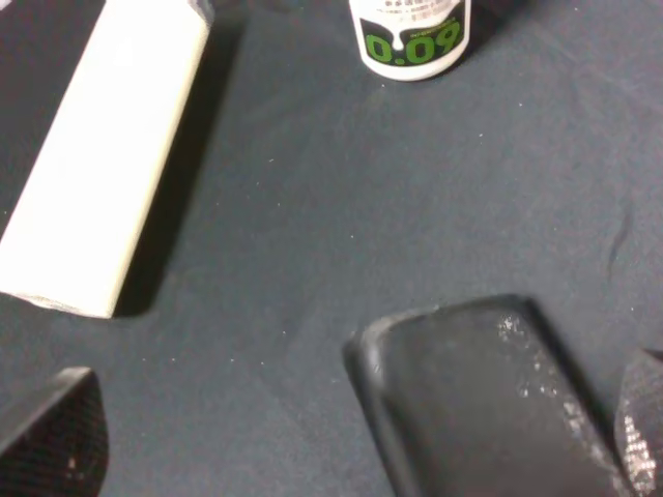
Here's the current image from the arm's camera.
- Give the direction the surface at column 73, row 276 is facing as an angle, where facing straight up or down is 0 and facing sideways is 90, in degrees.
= 33
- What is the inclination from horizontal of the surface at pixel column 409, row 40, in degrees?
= 87
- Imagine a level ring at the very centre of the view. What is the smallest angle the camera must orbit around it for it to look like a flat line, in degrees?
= 68
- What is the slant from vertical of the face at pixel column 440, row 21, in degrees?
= 4
